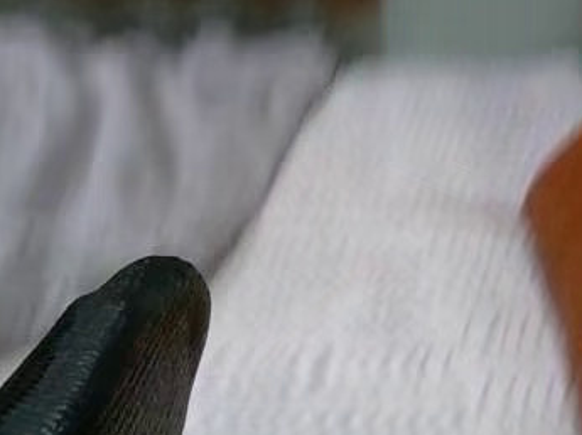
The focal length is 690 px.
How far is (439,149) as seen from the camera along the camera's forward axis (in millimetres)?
845

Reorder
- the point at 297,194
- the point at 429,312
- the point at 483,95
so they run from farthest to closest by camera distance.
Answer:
the point at 483,95 → the point at 297,194 → the point at 429,312

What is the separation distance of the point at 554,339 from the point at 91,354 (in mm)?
515

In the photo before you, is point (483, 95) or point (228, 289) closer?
point (228, 289)

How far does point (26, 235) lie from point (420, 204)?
0.386m

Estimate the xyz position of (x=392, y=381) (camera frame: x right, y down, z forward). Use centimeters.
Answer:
(7.6, 12.3, 50.1)

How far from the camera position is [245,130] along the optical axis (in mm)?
866

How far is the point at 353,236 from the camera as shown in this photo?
0.686 meters

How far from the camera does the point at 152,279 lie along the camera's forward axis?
9.2 cm

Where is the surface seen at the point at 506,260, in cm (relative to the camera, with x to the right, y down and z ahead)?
(20.4, 4.1, 62.4)

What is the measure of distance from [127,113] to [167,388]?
0.878 meters

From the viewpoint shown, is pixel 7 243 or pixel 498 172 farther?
pixel 498 172

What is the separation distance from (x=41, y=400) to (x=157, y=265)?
0.034 m

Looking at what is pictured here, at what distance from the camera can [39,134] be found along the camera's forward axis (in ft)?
2.909

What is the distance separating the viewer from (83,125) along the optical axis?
903 millimetres

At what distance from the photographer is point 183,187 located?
29.41 inches

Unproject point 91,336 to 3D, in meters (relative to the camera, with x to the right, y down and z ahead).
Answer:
(-0.021, 0.013, 0.075)

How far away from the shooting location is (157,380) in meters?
0.080

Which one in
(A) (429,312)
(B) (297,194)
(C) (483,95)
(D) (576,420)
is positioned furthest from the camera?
(C) (483,95)

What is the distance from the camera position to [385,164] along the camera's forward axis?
0.821m

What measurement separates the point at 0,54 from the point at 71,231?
0.675 meters

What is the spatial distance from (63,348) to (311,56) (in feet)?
3.410
